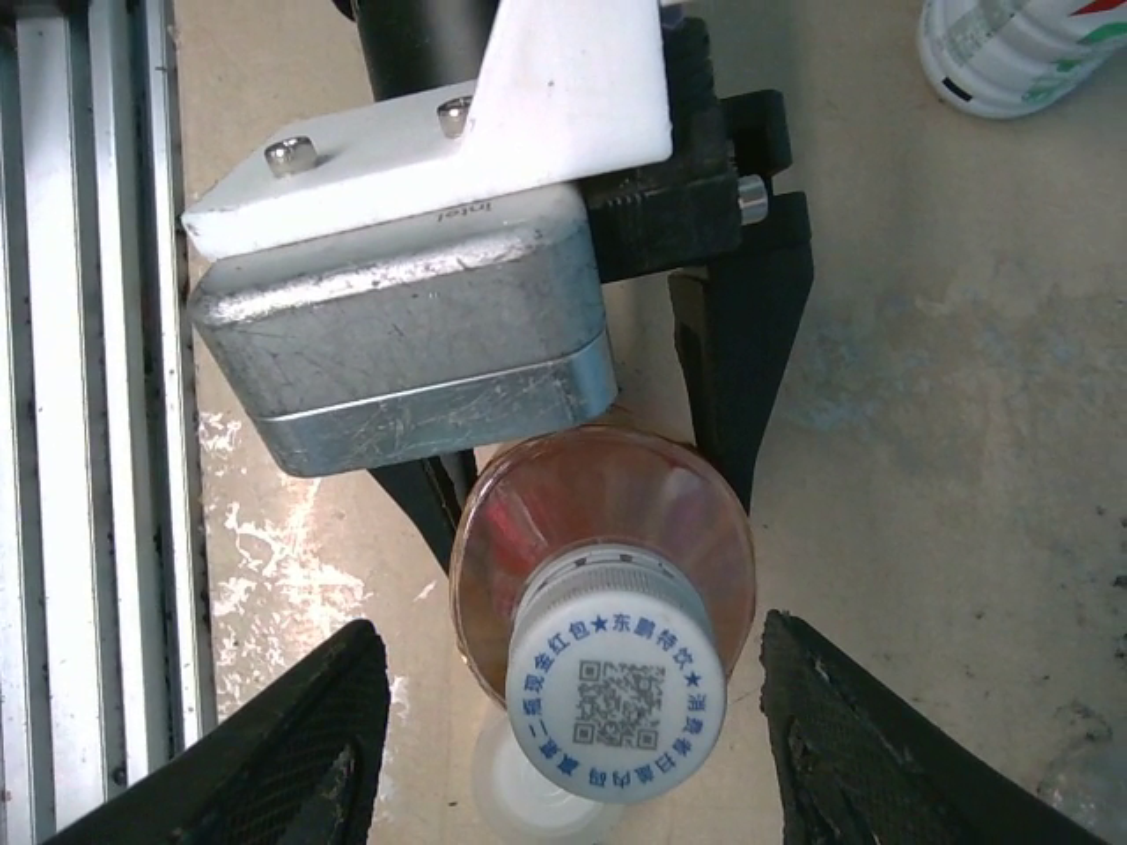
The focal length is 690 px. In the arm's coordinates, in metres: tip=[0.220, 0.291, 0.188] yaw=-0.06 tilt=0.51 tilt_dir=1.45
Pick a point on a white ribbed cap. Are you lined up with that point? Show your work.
White ribbed cap: pixel (611, 675)
Going straight down, the gripper lands at: (574, 653)
Offset right in the image ~ 0.005 m
Offset up in the image ~ -0.001 m
Image right, in the arm's axes = (cos(yaw), sin(yaw)) = (cos(-0.06), sin(-0.06)) = (0.998, -0.060)
Image up, in the arm's axes = (-sin(yaw), cos(yaw)) = (0.060, 0.998)
Move = offset right * image right + offset up * image up = 0.005 * (0.998, -0.060) + (-0.001) * (0.060, 0.998) = (0.005, -0.001) m
Target = tip + move = (0.220, 0.291) + (0.005, -0.001) = (0.225, 0.290) m
Distance to move = sqrt(0.005**2 + (-0.001)**2) = 0.005 m
Lined up (within 0.02 m)? 0.005 < 0.02, so yes
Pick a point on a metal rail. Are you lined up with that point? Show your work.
Metal rail: pixel (88, 351)
Going straight down, the gripper lands at: (574, 653)
Offset right in the image ~ -0.193 m
Offset up in the image ~ 0.067 m
Image right, in the arm's axes = (cos(yaw), sin(yaw)) = (cos(-0.06), sin(-0.06)) = (0.998, -0.060)
Image up, in the arm's axes = (-sin(yaw), cos(yaw)) = (0.060, 0.998)
Move = offset right * image right + offset up * image up = -0.193 * (0.998, -0.060) + 0.067 * (0.060, 0.998) = (-0.189, 0.078) m
Target = tip + move = (0.220, 0.291) + (-0.189, 0.078) = (0.031, 0.369) m
Distance to move = sqrt((-0.189)**2 + 0.078**2) = 0.204 m
Lined up (within 0.02 m)? 0.204 >= 0.02, so no
